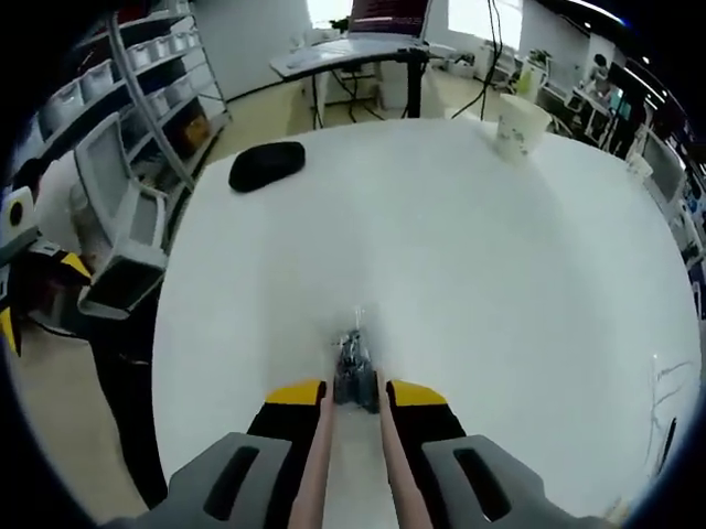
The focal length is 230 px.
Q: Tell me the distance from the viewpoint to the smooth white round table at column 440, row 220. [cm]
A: 19.9
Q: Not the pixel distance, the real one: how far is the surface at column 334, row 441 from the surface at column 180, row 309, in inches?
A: 7.3
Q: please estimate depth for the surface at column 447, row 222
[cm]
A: 19.8
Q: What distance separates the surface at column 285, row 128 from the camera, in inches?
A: 73.4
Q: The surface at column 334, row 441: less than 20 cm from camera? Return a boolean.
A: true
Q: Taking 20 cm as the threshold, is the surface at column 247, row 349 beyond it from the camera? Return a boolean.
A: false
